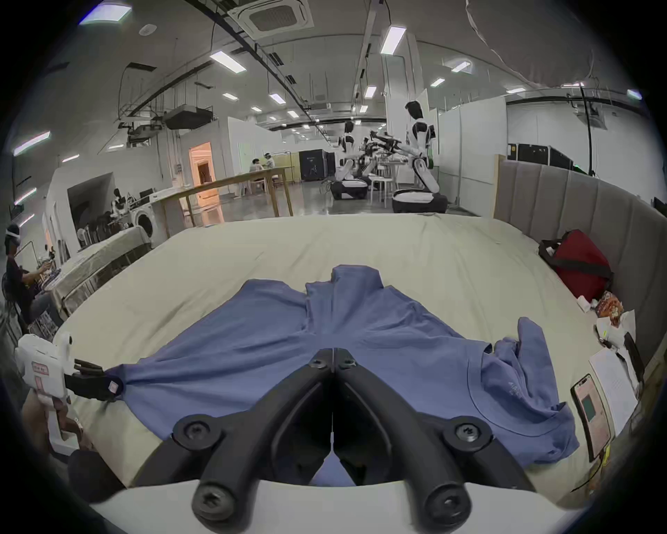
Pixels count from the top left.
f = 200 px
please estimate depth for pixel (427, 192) ~217.4 cm
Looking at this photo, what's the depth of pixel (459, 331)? ~27.6 cm
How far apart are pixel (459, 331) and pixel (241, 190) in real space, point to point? ~724.3 cm
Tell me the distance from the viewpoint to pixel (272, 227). ~88.1 cm
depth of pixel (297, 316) ~33.8 cm
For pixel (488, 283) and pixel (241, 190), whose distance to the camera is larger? Pixel (241, 190)
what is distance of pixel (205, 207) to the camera ~554.0 cm
